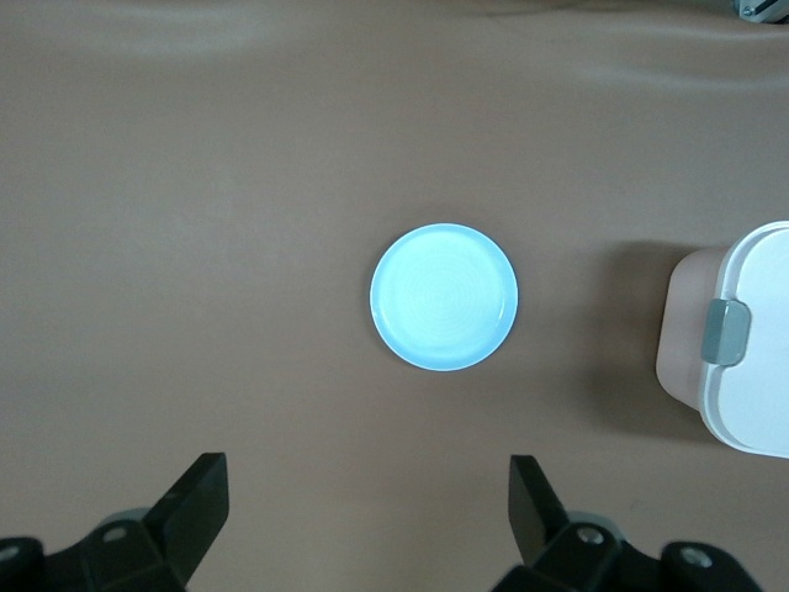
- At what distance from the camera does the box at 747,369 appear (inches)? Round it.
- Around 19 inches.
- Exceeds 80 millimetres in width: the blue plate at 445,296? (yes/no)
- Yes.
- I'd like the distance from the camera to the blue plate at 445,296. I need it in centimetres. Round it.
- Around 62 centimetres.
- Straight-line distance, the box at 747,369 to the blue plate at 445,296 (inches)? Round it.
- Around 13 inches.
